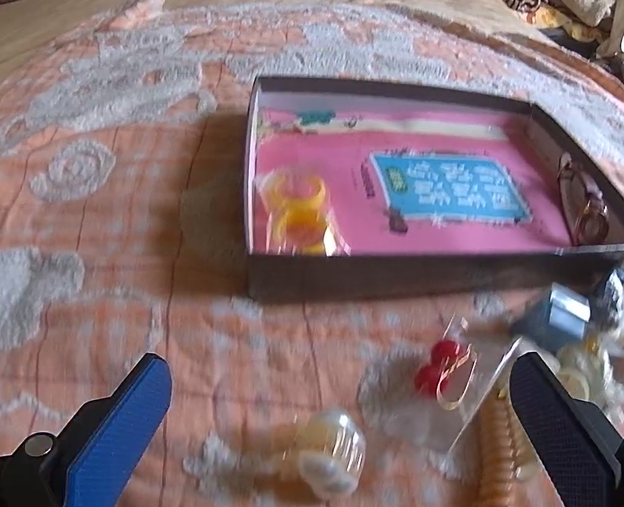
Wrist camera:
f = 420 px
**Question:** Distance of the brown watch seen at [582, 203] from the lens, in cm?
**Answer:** 29.4 cm

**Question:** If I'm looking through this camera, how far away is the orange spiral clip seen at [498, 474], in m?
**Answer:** 0.164 m

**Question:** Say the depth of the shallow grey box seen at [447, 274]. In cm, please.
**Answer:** 22.8 cm

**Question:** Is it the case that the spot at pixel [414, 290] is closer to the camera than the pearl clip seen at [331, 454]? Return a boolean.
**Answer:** false

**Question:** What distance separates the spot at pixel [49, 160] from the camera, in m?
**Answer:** 0.298 m

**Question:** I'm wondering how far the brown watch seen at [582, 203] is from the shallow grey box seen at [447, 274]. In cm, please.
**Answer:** 17.0 cm

